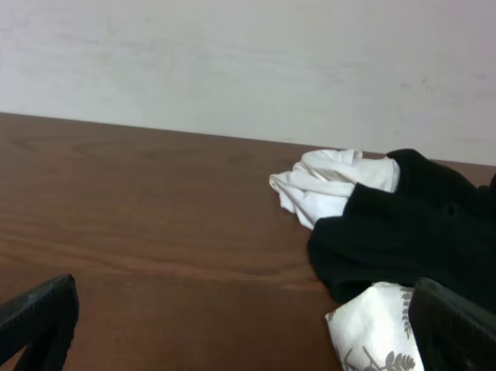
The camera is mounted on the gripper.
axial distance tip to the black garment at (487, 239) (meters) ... 0.212
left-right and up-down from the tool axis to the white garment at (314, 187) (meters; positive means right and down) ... [0.082, 0.101]
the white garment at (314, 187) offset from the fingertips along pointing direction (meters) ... 0.288
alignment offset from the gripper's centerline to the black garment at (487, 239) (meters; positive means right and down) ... [0.243, 0.122]
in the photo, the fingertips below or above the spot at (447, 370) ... above
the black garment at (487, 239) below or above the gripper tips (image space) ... above
